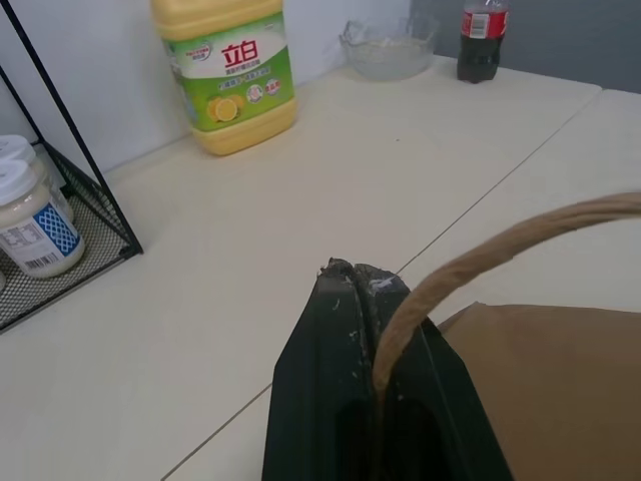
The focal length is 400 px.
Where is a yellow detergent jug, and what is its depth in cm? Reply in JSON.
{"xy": [225, 45], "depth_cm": 42.3}
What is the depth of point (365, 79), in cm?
64.2
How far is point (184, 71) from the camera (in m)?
0.424
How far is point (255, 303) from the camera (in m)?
0.322
